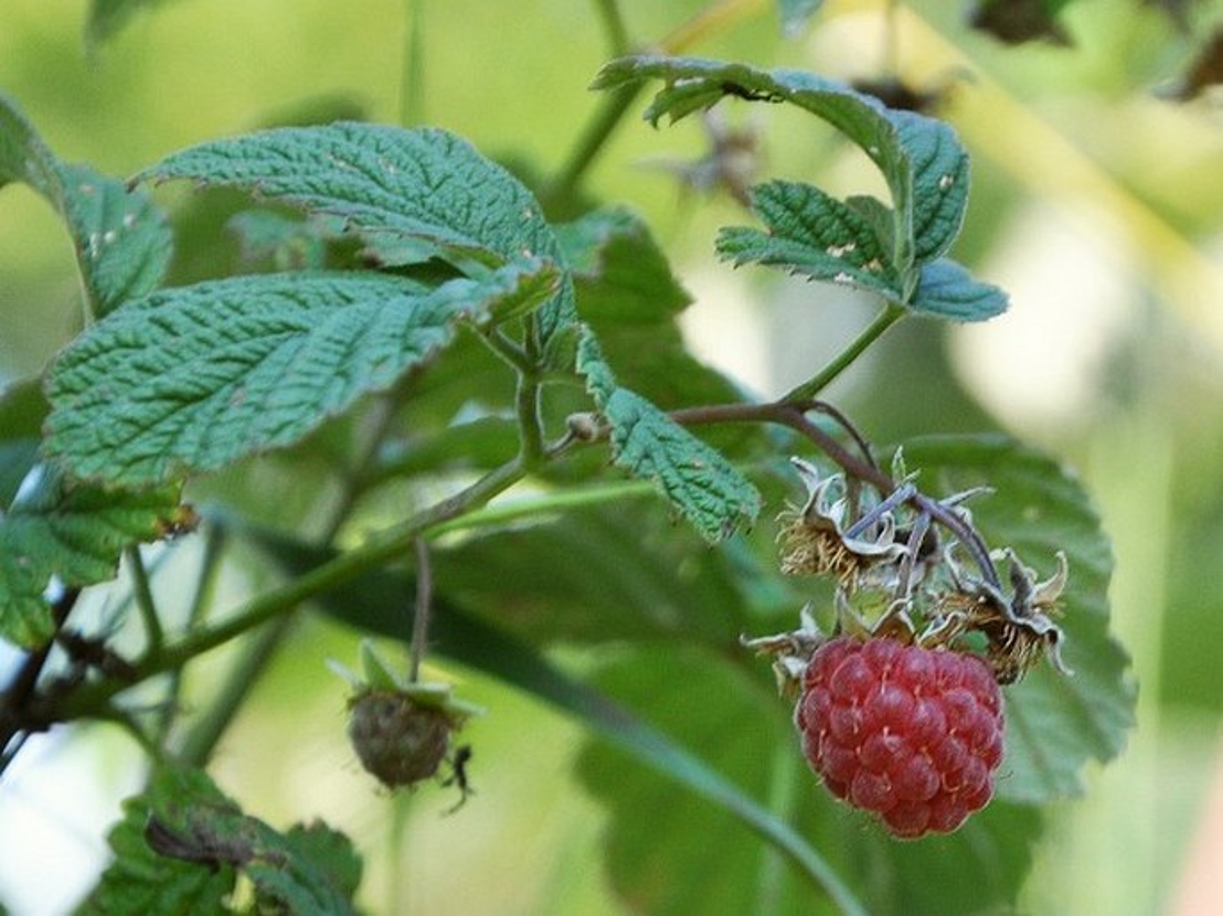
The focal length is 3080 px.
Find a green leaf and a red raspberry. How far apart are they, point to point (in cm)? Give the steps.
Green leaf: pixel (254, 365), depth ≈ 23.2 cm
Red raspberry: pixel (902, 731), depth ≈ 25.1 cm
Difference in the image plane ≈ 5.8 cm
Depth difference = 25.1 - 23.2 = 1.9 cm
Total distance = √(difference in the image plane² + depth difference²) = √(5.8² + 1.9²) = 6.1 cm
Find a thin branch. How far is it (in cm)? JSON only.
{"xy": [300, 588], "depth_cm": 27.8}
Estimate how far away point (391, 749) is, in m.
0.279
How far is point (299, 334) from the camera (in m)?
0.234
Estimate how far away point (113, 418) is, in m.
0.229
